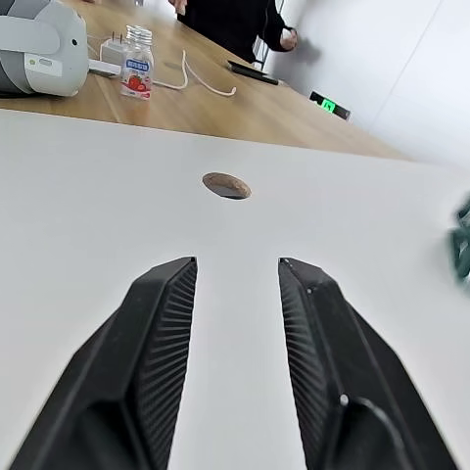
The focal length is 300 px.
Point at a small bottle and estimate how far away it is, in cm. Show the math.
Position in the image: (138, 64)
Endpoints: (124, 61), (152, 63)
Apparent span = sqrt((152 - 124)^2 + (63 - 61)^2) = 28 px
True span ≈ 3.3 cm
Depth = focal length * true span / apparent span = 300 * 3.3 / 28 = 35.4 cm
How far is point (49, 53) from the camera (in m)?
0.269
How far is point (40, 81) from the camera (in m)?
0.280
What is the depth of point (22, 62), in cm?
25.7
